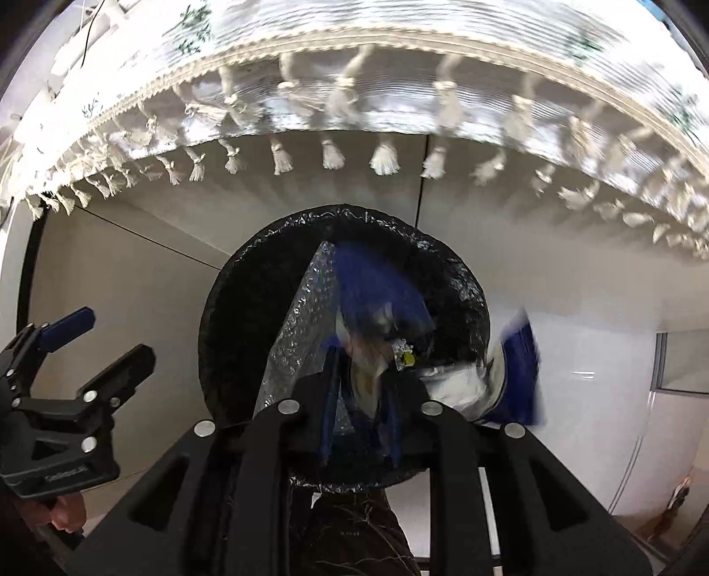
Question: which is deeper point 178,299 or point 543,268
Answer: point 178,299

Question: Depth comparison between point 536,220 and point 488,227: which is farther?
Answer: point 488,227

Question: Distance of point 302,215 from the lens? No need to be exact.
Answer: around 10 in

Question: Depth to point 287,95, please. No need to be exact.
Answer: around 4 in

Question: 21 in — is point 282,274 closer than that to the camera? Reply YES or NO.
Answer: YES

Question: What distance is there between point 536,220 and point 302,215? No need to be exact.
Answer: around 9 in

Question: Distance between point 488,227 and point 178,299 please
No need to be exact.
Answer: around 22 in

Question: How far do you reckon point 282,274 is from point 287,95? No need to be exact.
Answer: around 9 in

